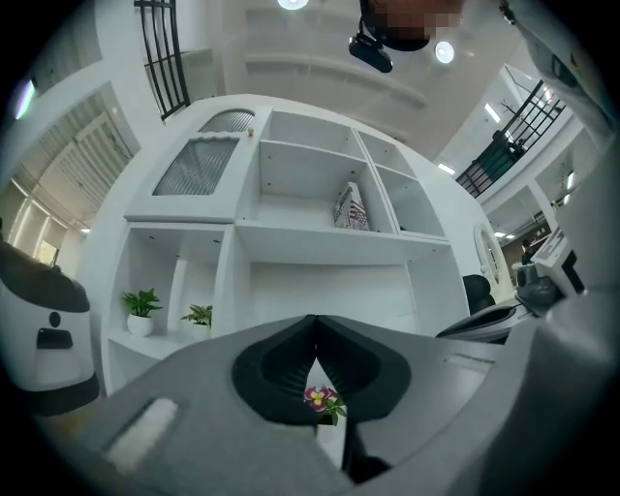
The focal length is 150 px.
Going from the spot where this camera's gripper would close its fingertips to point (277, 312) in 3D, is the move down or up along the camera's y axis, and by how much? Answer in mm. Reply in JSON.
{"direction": "down", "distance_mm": 186}

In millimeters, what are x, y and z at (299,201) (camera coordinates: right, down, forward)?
(-50, -197, 637)

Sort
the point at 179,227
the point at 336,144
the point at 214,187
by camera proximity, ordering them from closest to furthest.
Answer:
the point at 179,227 < the point at 214,187 < the point at 336,144

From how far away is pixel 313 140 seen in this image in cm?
69.0

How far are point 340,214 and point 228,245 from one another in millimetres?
447

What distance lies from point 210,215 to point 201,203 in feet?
0.137

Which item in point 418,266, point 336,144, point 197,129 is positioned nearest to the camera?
point 197,129

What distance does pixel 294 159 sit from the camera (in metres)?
0.472

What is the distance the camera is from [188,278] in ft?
1.402

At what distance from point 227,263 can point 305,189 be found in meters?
0.477

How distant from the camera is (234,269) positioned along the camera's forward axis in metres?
0.284

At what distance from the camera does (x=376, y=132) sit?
3.420 feet

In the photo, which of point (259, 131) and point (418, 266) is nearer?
point (259, 131)

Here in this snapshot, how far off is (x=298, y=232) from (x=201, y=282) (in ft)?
1.344

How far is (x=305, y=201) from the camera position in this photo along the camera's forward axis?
0.648m

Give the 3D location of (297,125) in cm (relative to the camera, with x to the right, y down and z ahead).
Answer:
(-6.5, -60.4, 60.9)

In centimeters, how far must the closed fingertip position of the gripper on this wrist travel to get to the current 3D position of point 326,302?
45.8

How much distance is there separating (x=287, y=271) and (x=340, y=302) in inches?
9.48

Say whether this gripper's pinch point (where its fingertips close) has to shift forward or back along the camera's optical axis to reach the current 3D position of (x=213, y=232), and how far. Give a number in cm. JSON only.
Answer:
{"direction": "forward", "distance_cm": 15.0}

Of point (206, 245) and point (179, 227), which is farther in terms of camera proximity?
point (206, 245)

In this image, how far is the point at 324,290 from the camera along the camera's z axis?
1.813ft

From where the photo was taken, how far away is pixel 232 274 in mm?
272

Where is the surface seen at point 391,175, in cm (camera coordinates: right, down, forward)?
(33.9, -29.4, 53.4)

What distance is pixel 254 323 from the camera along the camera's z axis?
0.459m

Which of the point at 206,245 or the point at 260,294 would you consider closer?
the point at 206,245

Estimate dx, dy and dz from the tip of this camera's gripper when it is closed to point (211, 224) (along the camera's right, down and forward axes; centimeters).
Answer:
(-20.5, -9.6, 14.7)

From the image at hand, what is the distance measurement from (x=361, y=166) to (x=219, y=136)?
0.509m
